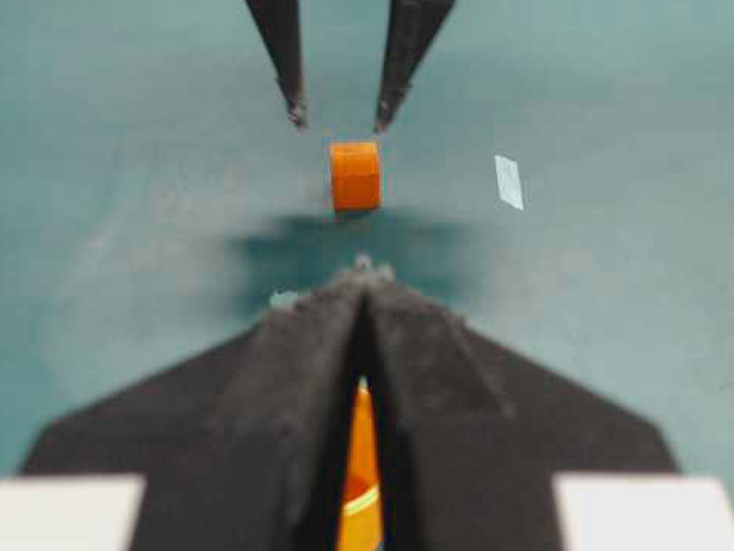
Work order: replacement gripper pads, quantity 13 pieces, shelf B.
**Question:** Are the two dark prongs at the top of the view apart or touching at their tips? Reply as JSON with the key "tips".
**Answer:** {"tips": "apart"}

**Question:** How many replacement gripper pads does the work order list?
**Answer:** 13 pieces

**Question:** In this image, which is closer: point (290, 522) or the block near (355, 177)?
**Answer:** point (290, 522)

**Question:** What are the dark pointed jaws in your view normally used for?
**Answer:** Gripping and picking up objects

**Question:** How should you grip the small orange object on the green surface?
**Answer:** Gently, by its two opposite sides

